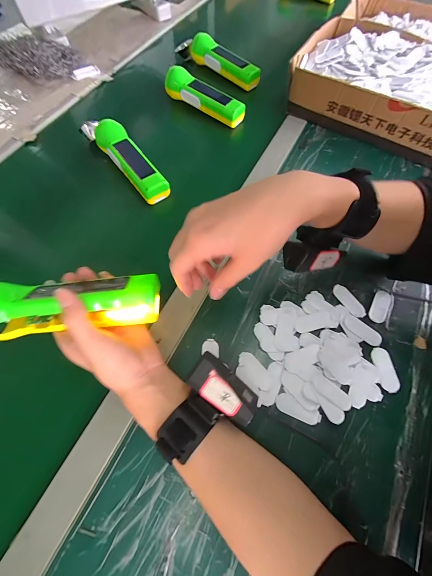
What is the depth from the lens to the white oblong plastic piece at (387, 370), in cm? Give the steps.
Edges: (377, 347), (393, 393)
Physical size across the view: about 5.8 cm
Apparent size = sqrt((393 - 377)^2 + (393 - 347)^2) = 49 px
Focal length: about 250 px
Distance from the camera = focal length * physical size / apparent size = 250 * 5.8 / 49 = 29.6 cm
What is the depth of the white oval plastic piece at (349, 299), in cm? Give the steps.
Edges: (334, 285), (363, 317)
Physical size across the view: about 5.7 cm
Apparent size = sqrt((363 - 334)^2 + (317 - 285)^2) = 43 px
Distance from the camera = focal length * physical size / apparent size = 250 * 5.7 / 43 = 33.1 cm
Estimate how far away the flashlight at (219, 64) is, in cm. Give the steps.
Edges: (182, 42), (259, 81)
Physical size across the view: about 18.6 cm
Apparent size = sqrt((259 - 182)^2 + (81 - 42)^2) = 86 px
Distance from the camera = focal length * physical size / apparent size = 250 * 18.6 / 86 = 54.1 cm
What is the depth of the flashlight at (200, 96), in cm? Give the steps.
Edges: (166, 75), (242, 121)
Physical size across the view: about 17.2 cm
Apparent size = sqrt((242 - 166)^2 + (121 - 75)^2) = 89 px
Distance from the camera = focal length * physical size / apparent size = 250 * 17.2 / 89 = 48.3 cm
